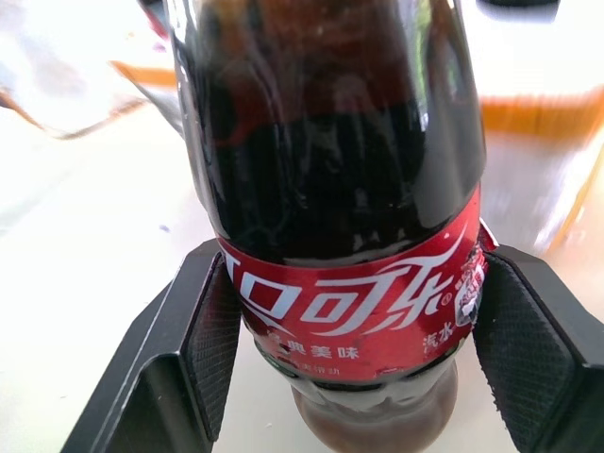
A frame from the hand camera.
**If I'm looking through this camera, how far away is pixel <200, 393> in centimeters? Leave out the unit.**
6.1

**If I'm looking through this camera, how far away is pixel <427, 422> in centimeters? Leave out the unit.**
8.9

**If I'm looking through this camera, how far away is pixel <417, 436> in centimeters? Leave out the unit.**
8.9

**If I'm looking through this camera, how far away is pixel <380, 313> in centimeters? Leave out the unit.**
6.0

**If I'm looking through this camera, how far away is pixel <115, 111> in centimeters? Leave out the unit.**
40.4

